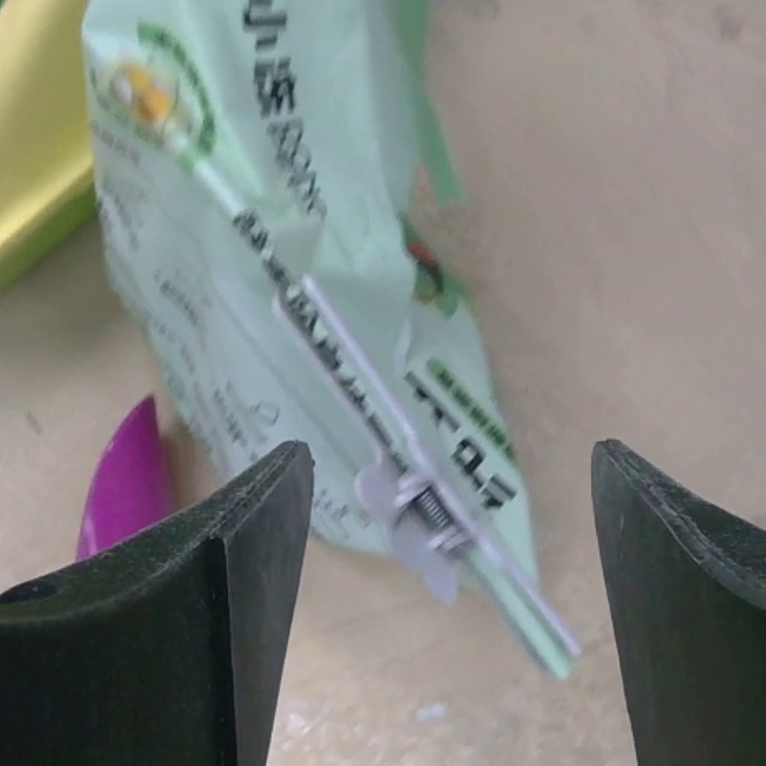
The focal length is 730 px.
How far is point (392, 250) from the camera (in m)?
0.207
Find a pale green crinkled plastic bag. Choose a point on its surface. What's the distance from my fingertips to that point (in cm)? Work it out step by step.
Where the fingertips would meet: pixel (450, 452), depth ≈ 15.0 cm
Pale green crinkled plastic bag: pixel (265, 132), depth ≈ 20.1 cm
Forward = object depth − fingertip depth = 20.1 − 15.0 = 5.1 cm
Right of the fingertips ≈ -5.2 cm
Down from the fingertips ≈ -8.4 cm
Distance = √(forward² + right² + down²) = √(5.1² + (-5.2)² + (-8.4)²) = 11.1 cm
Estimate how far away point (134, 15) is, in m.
0.198
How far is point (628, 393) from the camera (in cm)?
42.5
